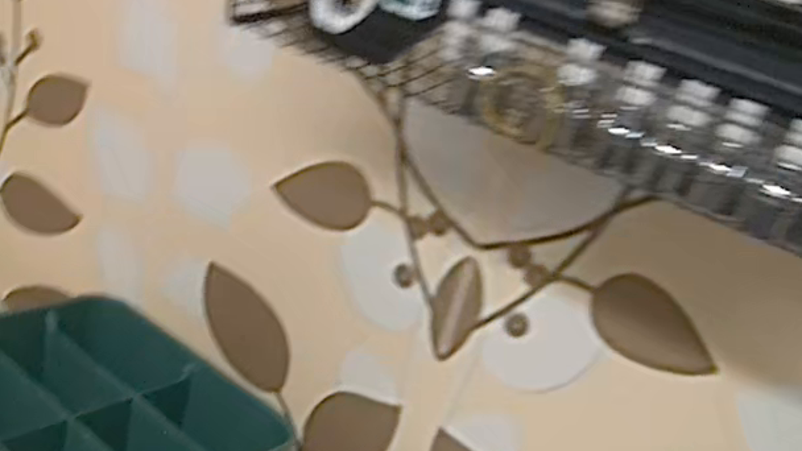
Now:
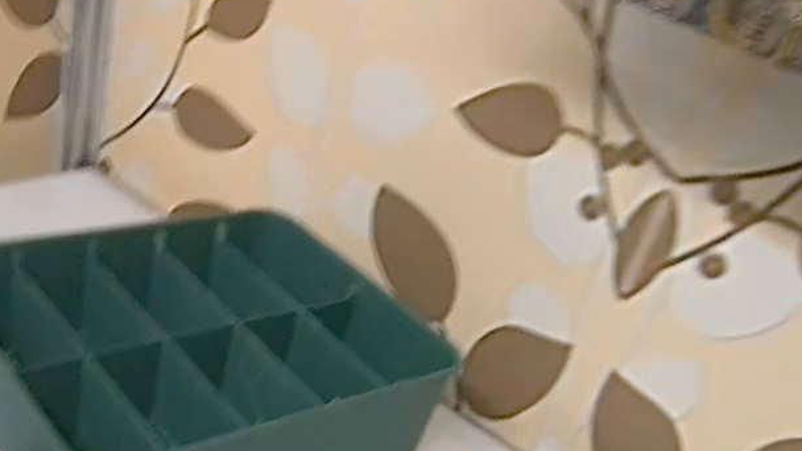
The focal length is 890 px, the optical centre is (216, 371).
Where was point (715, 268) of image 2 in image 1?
[519, 326]
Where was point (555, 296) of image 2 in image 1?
[381, 360]
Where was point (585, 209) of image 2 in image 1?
[399, 277]
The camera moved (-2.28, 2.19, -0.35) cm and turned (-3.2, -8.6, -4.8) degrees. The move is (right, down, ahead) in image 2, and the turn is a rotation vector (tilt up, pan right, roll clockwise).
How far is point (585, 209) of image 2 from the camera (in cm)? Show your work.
In image 1: (399, 277)
Lens distortion: small, but non-square pixels can throw off triangulation
Estimated depth ~ 62.9 cm
